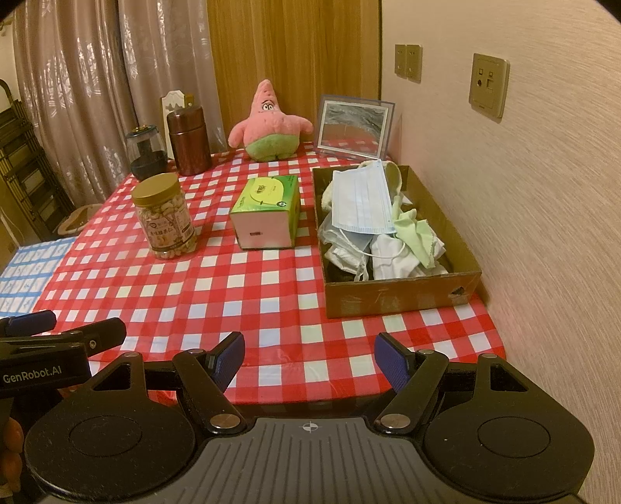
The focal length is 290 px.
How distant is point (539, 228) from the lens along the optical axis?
10.13 inches

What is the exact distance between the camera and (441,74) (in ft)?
1.351

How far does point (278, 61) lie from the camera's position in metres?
0.706

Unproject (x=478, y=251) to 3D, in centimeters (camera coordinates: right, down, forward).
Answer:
(26.6, -2.5, 40.4)

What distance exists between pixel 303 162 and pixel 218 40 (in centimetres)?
48.2

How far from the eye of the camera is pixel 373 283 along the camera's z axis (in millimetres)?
344

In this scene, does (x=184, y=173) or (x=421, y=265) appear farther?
(x=184, y=173)

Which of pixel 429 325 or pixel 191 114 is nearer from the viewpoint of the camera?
pixel 429 325

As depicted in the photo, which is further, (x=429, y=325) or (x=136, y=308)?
(x=136, y=308)

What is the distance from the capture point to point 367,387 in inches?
12.16

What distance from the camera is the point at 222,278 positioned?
46.0cm

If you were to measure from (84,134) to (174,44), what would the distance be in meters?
0.929

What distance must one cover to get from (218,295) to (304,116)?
67.8 centimetres

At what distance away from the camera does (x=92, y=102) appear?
1.307 m

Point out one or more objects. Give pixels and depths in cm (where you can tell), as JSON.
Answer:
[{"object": "pale blue pleated face mask", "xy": [363, 202], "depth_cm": 45.2}, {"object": "dark brown cylindrical canister", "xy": [189, 142], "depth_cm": 72.3}, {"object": "green tissue box", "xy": [268, 211], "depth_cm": 45.0}, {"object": "shallow brown cardboard box", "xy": [400, 299], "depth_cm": 36.7}, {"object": "bench", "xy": [272, 295], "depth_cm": 42.5}, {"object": "dark glass jar", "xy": [146, 153]}]

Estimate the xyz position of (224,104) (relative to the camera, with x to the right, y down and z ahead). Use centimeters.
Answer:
(-27.3, -51.6, 78.8)

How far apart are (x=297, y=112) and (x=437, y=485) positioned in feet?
3.129

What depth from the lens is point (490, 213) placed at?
1.184ft
